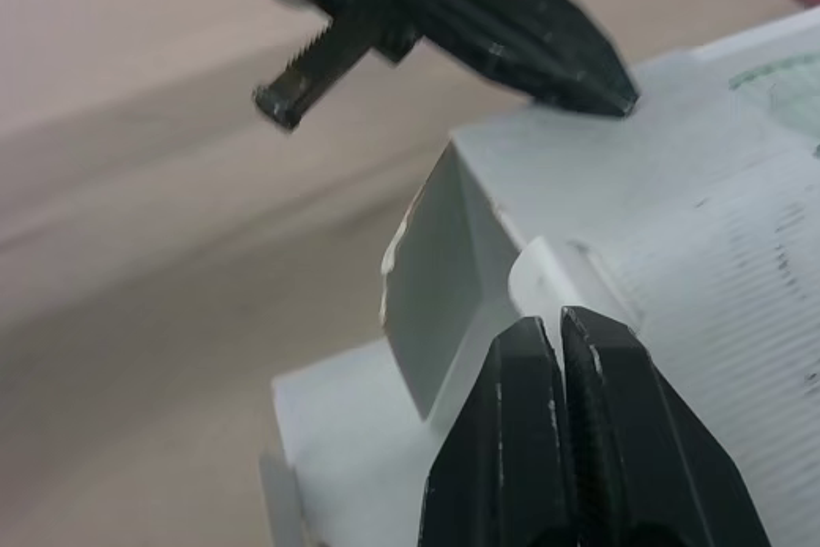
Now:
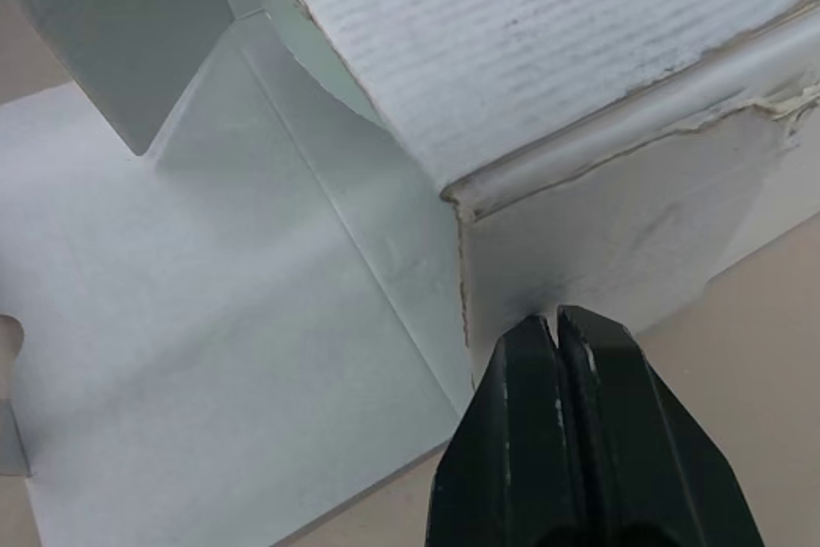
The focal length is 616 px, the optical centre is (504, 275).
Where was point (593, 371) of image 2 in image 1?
on the gripper
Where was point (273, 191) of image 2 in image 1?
hidden
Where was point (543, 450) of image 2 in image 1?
on the gripper
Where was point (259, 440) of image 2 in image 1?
out of view
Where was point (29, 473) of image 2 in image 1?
out of view
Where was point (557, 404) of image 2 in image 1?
on the gripper
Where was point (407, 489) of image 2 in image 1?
out of view
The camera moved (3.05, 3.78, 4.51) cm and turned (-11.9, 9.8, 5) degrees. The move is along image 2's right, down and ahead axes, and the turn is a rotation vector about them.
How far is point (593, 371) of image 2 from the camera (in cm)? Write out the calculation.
Same point in image 1: it moves with the camera, so can't triangulate
Depth: about 7.5 cm
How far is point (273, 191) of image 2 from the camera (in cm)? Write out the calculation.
Same point in image 1: hidden, so can't triangulate
Depth: about 16.2 cm
